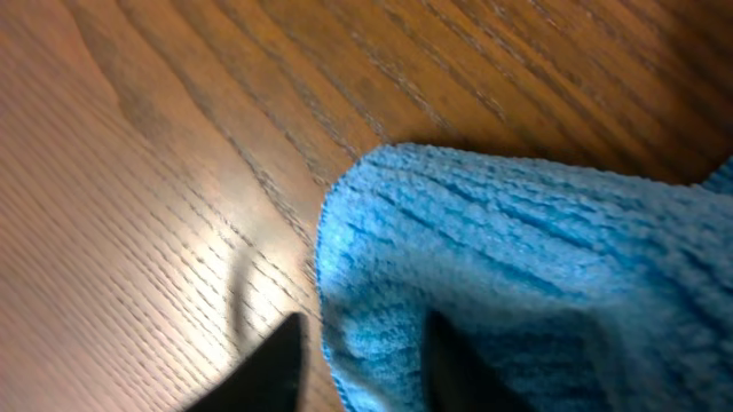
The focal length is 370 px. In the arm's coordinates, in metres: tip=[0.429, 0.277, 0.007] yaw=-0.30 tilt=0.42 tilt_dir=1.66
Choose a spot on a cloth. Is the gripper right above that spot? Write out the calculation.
Cloth: pixel (568, 259)
Where the gripper would land: (362, 340)
Offset right in the picture ≈ 0.045 m
Offset up in the picture ≈ 0.024 m
Picture right, in the arm's axes = (cos(yaw), sin(yaw)) = (cos(-0.30), sin(-0.30)) = (0.955, -0.296)
Picture up, in the arm's axes = (-sin(yaw), cos(yaw)) = (0.296, 0.955)
Move = offset right · picture right + offset up · picture up = 0.045 · (0.955, -0.296) + 0.024 · (0.296, 0.955) = (0.050, 0.010) m
Goal = tip + move = (0.429, 0.277) + (0.050, 0.010) = (0.479, 0.287) m
Length of the move = √(0.050² + 0.010²) = 0.051 m
Lined up (within 0.02 m)? 0.051 ≥ 0.02, so no
